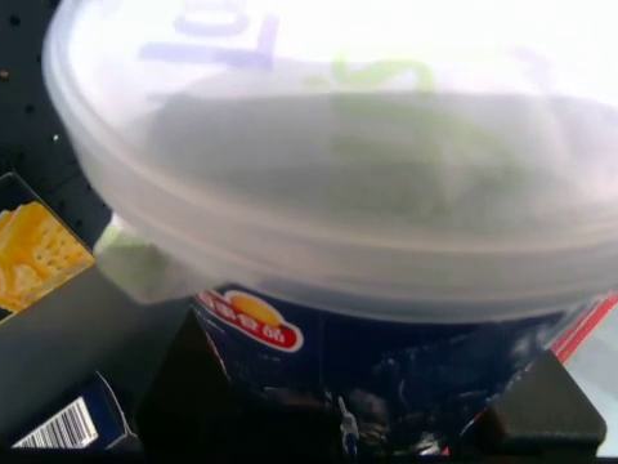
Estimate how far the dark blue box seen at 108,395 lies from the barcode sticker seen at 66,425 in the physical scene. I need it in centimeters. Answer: 1.8 cm
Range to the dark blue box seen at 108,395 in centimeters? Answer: 16.7 cm
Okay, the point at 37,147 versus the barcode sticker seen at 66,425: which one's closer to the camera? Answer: the barcode sticker seen at 66,425
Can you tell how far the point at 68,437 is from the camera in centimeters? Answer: 15.8 cm
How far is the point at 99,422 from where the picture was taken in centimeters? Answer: 16.0 cm
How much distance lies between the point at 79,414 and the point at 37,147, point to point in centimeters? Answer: 20.9 cm
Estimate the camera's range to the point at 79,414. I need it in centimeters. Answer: 16.2 cm
